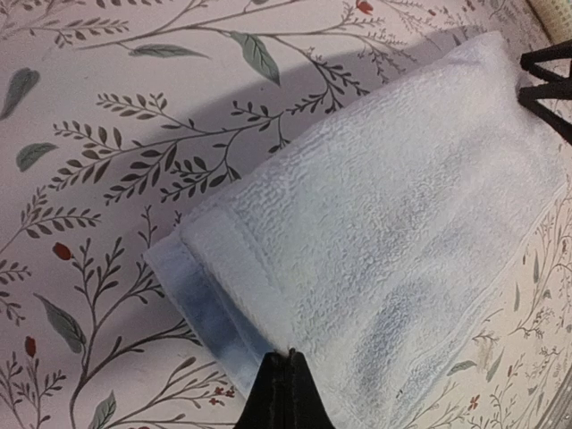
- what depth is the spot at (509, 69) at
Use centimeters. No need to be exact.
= 21
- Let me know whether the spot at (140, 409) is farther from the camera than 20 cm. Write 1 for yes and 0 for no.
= 0
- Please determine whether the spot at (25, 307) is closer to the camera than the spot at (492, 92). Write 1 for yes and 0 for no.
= 1
